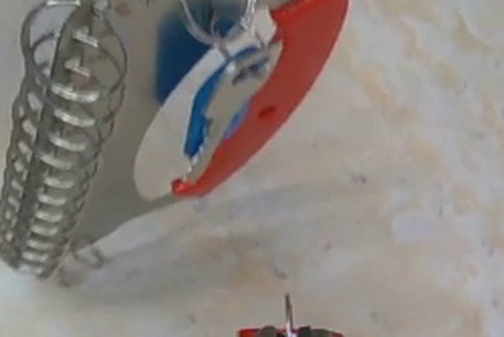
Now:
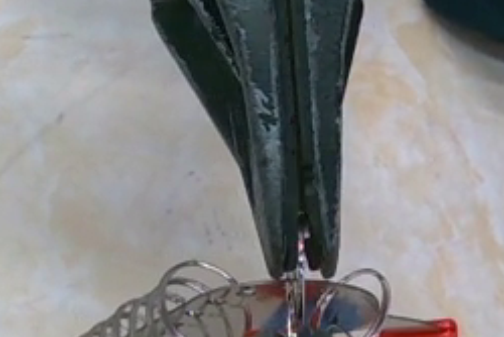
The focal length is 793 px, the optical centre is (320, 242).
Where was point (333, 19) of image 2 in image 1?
moved
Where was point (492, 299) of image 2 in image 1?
[404, 53]
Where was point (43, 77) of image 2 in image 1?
out of view
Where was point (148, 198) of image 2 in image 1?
[17, 58]
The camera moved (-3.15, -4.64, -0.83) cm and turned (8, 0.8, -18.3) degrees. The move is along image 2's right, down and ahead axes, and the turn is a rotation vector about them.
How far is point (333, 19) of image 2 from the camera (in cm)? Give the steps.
In image 1: it moved, so can't triangulate
Depth by eye: about 13.9 cm
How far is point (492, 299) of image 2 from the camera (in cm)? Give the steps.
In image 1: (404, 53)
Lens distortion: small
Without the rotation = (404, 53) rotated by (-8, -0.8, 18.3) degrees = (428, 198)
Shift in y = 198 - 299 = -101 px
Pixels from centre = 198 - 242 = -44 px
Depth = (focal length * move down - pixels from centre * move ahead) / shift = (793 * (-4.64) - (-44) * (-0.83)) / (-101) = (-3679.52 - 36.52) / (-101) = -3716.04 / (-101) = 36.8 cm
